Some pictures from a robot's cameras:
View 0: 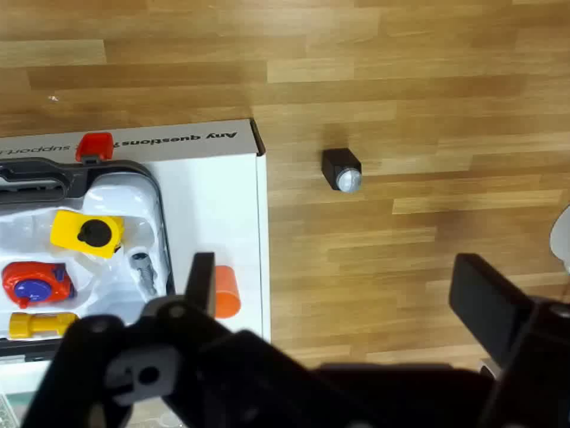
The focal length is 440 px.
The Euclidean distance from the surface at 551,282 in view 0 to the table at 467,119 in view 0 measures 0.381 m.
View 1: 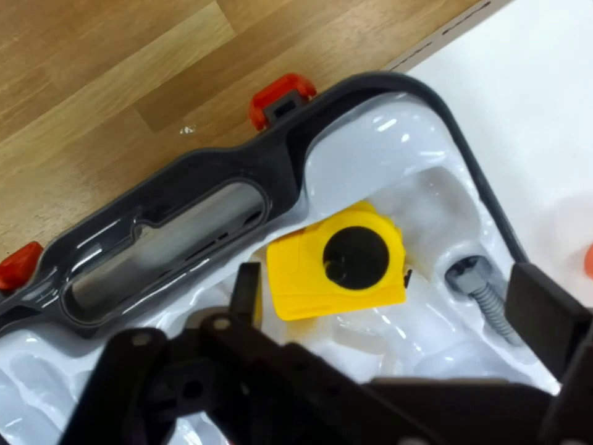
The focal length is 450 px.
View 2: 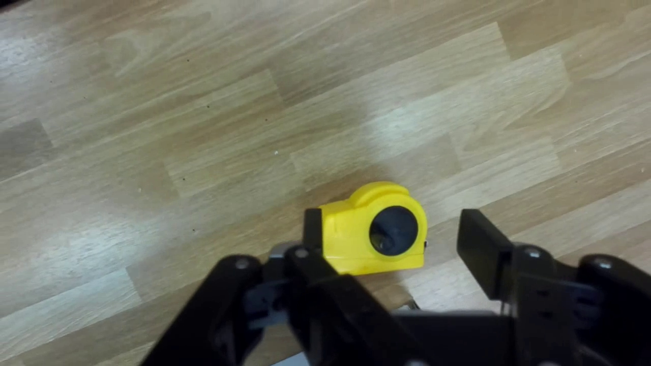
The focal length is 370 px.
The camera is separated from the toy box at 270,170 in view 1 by 0.188 m.
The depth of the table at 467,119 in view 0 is 0.590 m.
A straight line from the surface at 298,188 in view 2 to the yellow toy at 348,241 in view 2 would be 0.060 m long.
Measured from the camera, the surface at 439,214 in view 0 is 0.665 m away.
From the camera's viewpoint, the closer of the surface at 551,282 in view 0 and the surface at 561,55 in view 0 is the surface at 561,55 in view 0.
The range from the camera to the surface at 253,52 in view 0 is 0.497 m.
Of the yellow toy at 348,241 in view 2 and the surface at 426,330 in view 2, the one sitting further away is the yellow toy at 348,241 in view 2.
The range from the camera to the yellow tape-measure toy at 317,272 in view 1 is 0.197 m.
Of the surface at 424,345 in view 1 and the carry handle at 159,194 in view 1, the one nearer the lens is the carry handle at 159,194 in view 1.
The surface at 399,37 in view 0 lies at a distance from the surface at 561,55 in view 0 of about 0.214 m.
